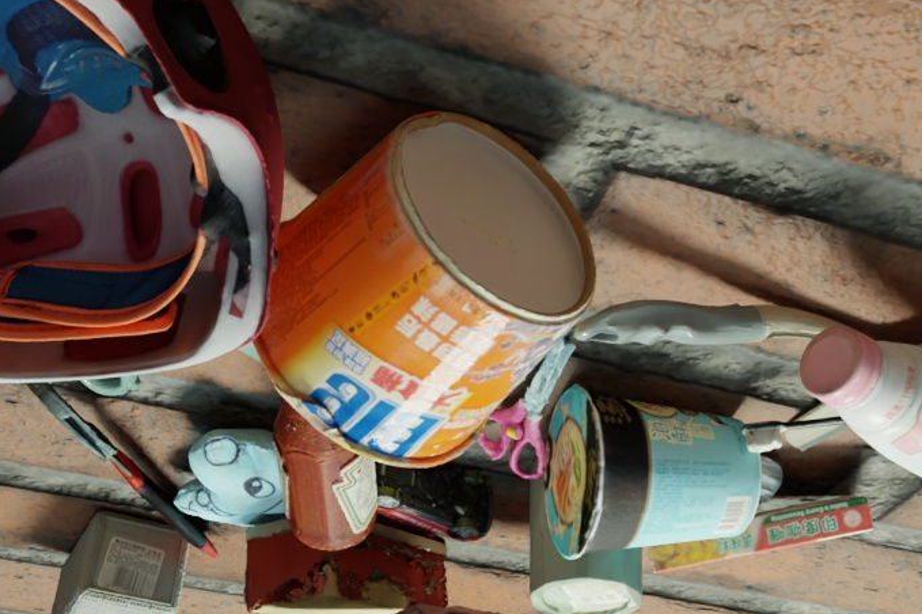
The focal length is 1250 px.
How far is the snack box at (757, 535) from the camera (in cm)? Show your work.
Edge pixels: (648, 553), (871, 510)
Real size parallel to the image plane ~ 16.3 cm
Apparent size = sqrt((871 - 648)**2 + (553 - 510)**2) = 227 px
Distance = focal length * real size / apparent size = 1250 * 16.3 / 227 = 89.8 cm
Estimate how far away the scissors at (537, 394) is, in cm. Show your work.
Edge pixels: (565, 336), (530, 480)
Real size parallel to the image plane ~ 9.5 cm
Apparent size = sqrt((565 - 530)**2 + (480 - 336)**2) = 148 px
Distance = focal length * real size / apparent size = 1250 * 9.5 / 148 = 80.2 cm
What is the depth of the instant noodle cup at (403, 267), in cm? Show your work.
Edge pixels: (533, 156), (304, 417)
Real size parallel to the image plane ~ 16.8 cm
Apparent size = sqrt((533 - 304)**2 + (417 - 156)**2) = 347 px
Distance = focal length * real size / apparent size = 1250 * 16.8 / 347 = 60.5 cm
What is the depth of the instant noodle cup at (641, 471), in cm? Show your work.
Edge pixels: (546, 471), (761, 471)
Real size parallel to the image plane ~ 14.0 cm
Apparent size = 761 - 546 = 215 px
Distance = focal length * real size / apparent size = 1250 * 14.0 / 215 = 81.4 cm
